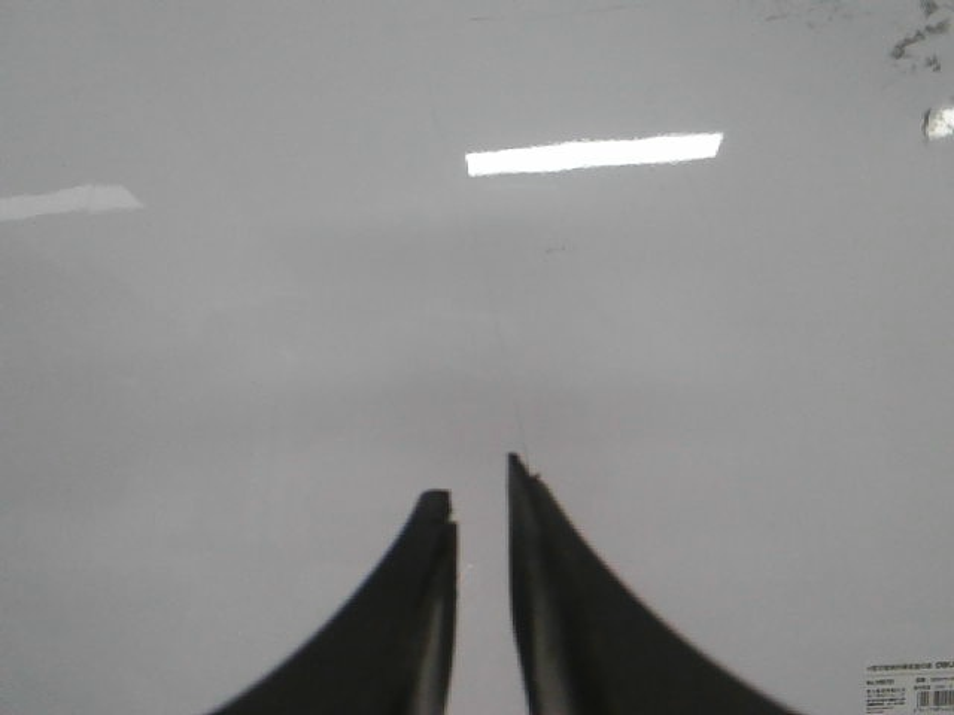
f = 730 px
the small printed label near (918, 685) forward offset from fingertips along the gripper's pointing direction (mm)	175
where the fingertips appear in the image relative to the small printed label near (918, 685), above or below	above
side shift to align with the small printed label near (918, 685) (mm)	right by 208
